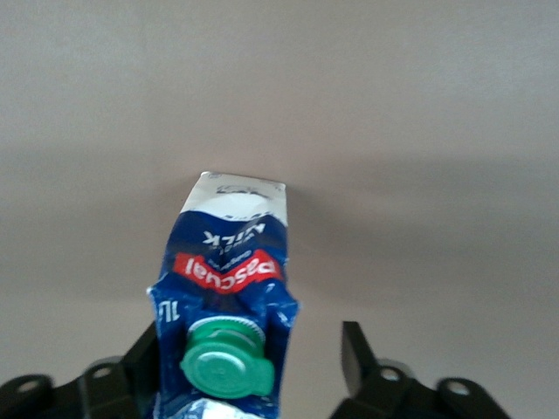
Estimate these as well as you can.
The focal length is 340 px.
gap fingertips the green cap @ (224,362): 4.4 cm.
